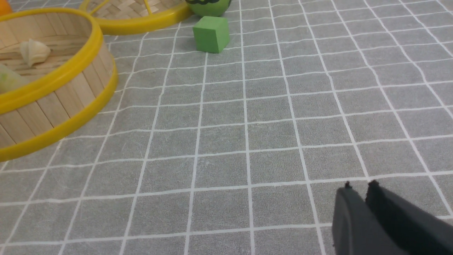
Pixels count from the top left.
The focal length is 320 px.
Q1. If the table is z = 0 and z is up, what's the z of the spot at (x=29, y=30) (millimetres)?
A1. 44 millimetres.

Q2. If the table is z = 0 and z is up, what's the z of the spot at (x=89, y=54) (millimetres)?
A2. 61 millimetres.

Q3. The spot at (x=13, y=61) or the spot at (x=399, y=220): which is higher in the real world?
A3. The spot at (x=399, y=220).

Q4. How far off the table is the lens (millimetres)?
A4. 223 millimetres.

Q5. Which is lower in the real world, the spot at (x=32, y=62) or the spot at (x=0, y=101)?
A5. The spot at (x=32, y=62).

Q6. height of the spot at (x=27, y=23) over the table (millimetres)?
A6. 54 millimetres.

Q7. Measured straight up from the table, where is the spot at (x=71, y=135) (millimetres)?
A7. 0 millimetres.

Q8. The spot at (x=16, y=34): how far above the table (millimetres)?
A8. 44 millimetres.

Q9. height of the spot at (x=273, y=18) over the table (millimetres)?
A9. 0 millimetres.

